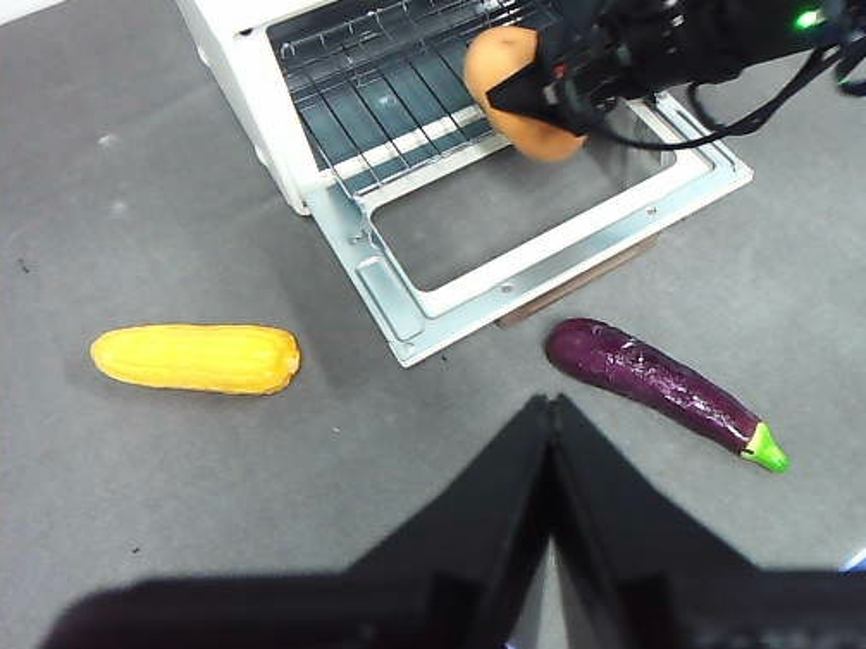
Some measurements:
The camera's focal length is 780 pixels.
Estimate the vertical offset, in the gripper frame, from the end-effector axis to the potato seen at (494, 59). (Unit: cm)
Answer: Up: 1.9 cm.
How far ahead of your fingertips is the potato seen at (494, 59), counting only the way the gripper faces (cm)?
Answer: 40.4 cm.
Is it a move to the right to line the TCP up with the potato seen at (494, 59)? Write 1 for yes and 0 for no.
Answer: 0
